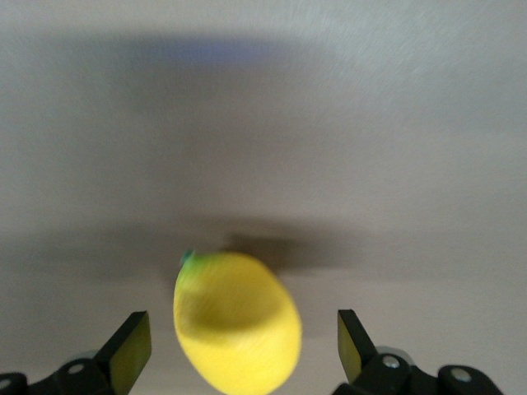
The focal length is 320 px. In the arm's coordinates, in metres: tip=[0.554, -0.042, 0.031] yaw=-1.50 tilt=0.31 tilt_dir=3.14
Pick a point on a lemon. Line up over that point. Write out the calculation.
Lemon: at (239, 325)
Spot straight below the gripper: (244, 314)
Gap right in the picture: about 0.000 m
Gap up in the picture: about 0.009 m, after correcting for the viewing angle (in raw pixels, the point is below the landing spot)
Picture right, in the arm's axes = (cos(yaw), sin(yaw)) = (cos(-1.50), sin(-1.50)) = (0.071, -0.997)
Picture up, in the arm's axes = (-sin(yaw), cos(yaw)) = (0.997, 0.071)
Move = gap right * picture right + gap up * picture up = 0.000 * (0.071, -0.997) + 0.009 * (0.997, 0.071) = (0.009, 0.001) m
New position = tip + move = (0.554, -0.042) + (0.009, 0.001) = (0.563, -0.041) m
Distance to move = sqrt(0.009^2 + 0.001^2) = 0.009 m
Lined up before the move (within 0.02 m)? 0.009 < 0.02, so yes
